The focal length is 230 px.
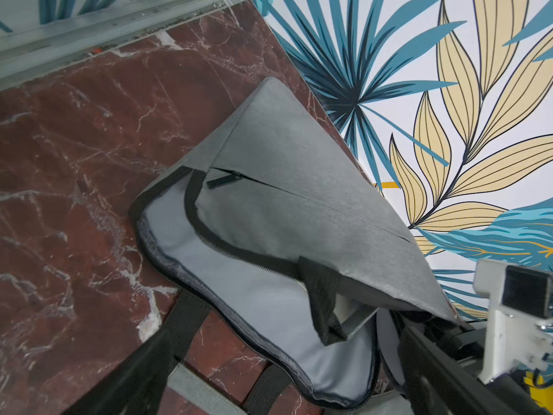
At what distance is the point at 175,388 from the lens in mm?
234

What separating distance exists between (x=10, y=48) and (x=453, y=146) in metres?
0.659

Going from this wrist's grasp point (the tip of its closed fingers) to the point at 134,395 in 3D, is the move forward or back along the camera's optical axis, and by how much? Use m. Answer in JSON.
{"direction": "back", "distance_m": 0.020}

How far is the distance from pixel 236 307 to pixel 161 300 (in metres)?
0.078

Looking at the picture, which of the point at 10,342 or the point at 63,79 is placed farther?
the point at 63,79

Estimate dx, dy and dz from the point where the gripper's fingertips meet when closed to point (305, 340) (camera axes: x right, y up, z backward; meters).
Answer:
(0.033, -0.108, -0.199)

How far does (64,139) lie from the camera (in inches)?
8.82

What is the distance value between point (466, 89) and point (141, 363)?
530 mm

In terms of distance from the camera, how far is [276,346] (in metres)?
0.280

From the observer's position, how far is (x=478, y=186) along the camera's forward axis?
0.470m

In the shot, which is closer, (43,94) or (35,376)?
(35,376)

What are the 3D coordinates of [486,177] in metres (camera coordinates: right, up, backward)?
(0.425, 0.057, -0.452)

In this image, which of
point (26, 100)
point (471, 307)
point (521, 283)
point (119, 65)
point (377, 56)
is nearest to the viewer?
point (521, 283)

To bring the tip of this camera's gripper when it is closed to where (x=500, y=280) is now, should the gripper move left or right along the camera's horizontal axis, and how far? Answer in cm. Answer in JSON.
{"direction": "right", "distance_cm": 17.6}

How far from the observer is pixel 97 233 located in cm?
22.4

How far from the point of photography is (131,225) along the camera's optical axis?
0.240 meters

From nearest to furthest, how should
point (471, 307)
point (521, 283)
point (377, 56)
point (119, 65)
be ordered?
1. point (521, 283)
2. point (119, 65)
3. point (377, 56)
4. point (471, 307)

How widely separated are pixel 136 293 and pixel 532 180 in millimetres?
658

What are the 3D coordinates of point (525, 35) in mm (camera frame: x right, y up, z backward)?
(351, 227, -312)

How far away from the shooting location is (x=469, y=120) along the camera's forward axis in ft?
1.332

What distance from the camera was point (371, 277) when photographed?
183 millimetres

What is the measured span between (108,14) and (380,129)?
0.485 metres

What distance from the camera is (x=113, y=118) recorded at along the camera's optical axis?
9.92 inches

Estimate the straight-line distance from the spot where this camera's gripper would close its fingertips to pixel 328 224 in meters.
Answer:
0.130

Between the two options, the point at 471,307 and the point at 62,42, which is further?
the point at 471,307

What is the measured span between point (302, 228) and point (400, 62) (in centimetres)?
37.8

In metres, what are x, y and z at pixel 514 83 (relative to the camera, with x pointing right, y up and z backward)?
(0.373, 0.182, -0.348)
